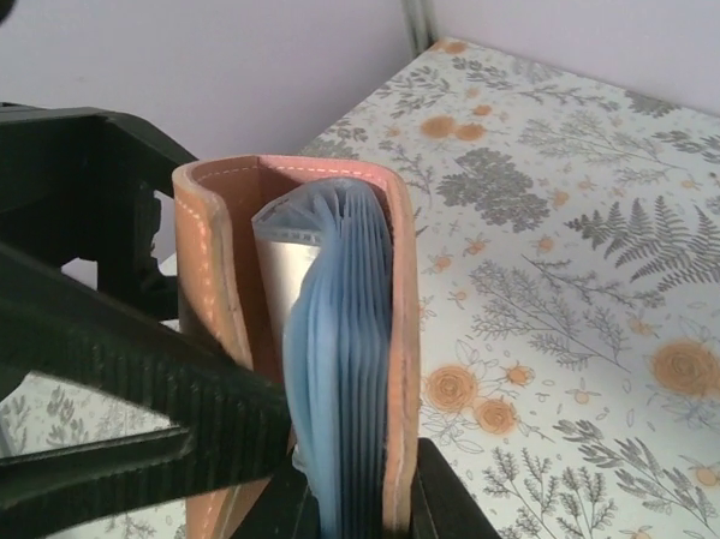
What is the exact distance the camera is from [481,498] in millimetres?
358

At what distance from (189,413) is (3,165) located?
82mm

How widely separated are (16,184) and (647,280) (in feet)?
1.45

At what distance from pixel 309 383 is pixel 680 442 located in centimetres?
37.0

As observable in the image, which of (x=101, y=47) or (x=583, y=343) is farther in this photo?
(x=101, y=47)

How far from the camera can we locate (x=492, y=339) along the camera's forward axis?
42.9 centimetres

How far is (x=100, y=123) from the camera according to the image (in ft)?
0.49

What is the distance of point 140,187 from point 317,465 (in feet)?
0.38

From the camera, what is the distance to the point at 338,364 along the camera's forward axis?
7.3cm

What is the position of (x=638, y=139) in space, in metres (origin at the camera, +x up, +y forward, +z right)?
(0.130, 0.516, 0.279)

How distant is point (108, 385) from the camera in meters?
0.07

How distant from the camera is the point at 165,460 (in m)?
0.08

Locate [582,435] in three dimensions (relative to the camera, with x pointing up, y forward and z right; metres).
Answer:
(-0.119, 0.366, 0.160)

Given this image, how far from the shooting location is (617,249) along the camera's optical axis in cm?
44.9

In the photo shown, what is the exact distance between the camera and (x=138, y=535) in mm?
405

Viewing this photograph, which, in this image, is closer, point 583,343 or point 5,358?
point 5,358

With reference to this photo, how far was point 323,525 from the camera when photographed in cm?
7.2

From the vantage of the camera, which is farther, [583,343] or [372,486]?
[583,343]

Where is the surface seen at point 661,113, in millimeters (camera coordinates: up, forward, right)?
(161, 530, 311)

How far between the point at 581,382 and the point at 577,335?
1.59 inches

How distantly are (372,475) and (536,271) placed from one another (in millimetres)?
413

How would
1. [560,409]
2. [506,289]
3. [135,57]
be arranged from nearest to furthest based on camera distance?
[560,409]
[506,289]
[135,57]

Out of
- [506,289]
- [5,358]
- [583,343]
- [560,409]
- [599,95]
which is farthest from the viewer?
[599,95]
